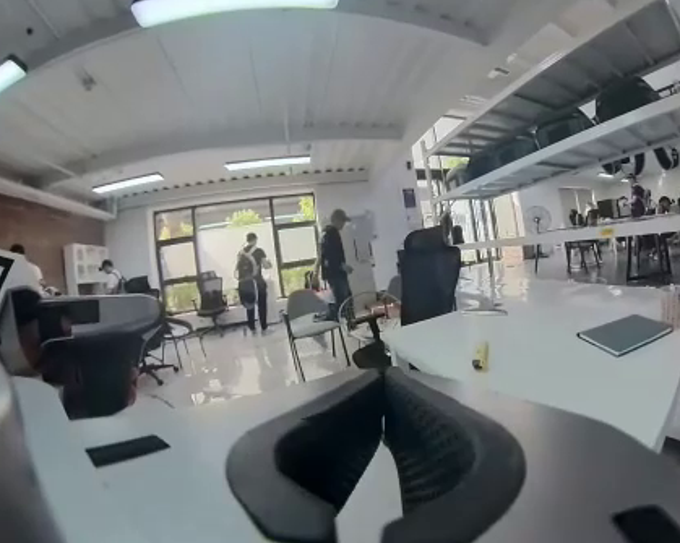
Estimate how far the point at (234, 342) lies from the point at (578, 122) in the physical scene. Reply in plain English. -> The straight-line distance between the point at (578, 122) and the point at (234, 342) is 510.4 centimeters.
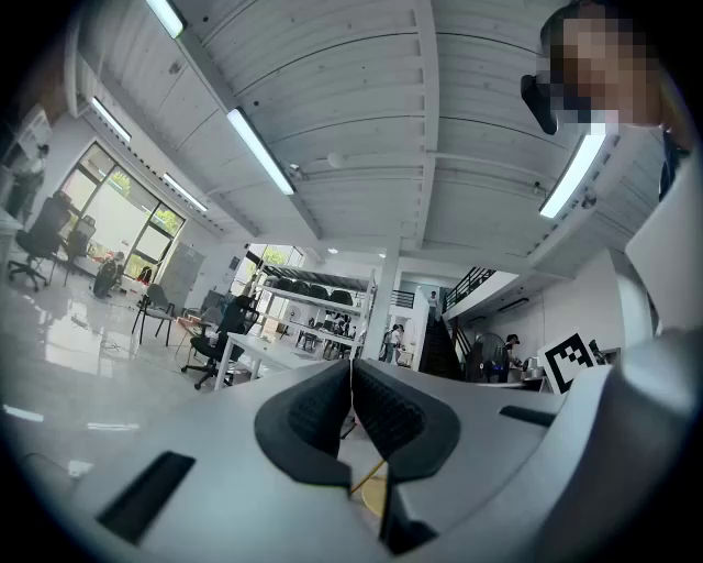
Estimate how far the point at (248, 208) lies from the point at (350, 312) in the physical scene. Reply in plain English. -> The straight-line distance between the point at (350, 312) and the point at (248, 208) is 339.1 centimeters.
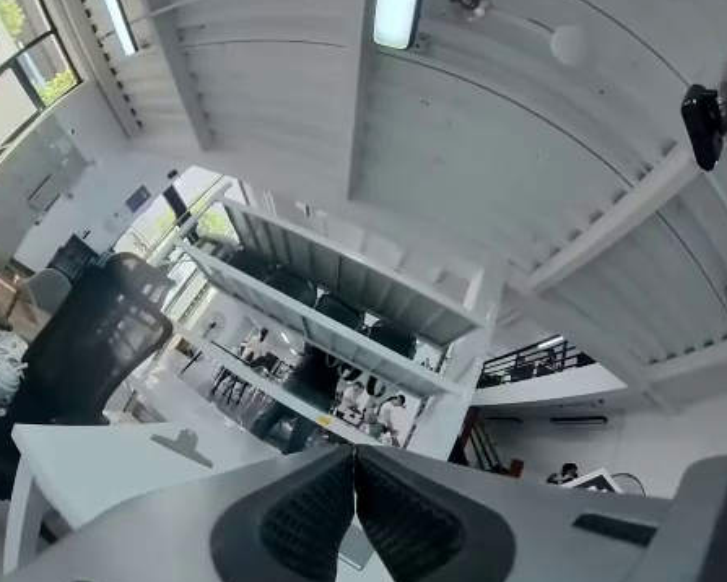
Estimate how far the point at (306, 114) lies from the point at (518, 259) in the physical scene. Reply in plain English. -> The straight-line distance between the point at (518, 259) and the point at (306, 114) is 249.9 centimeters.
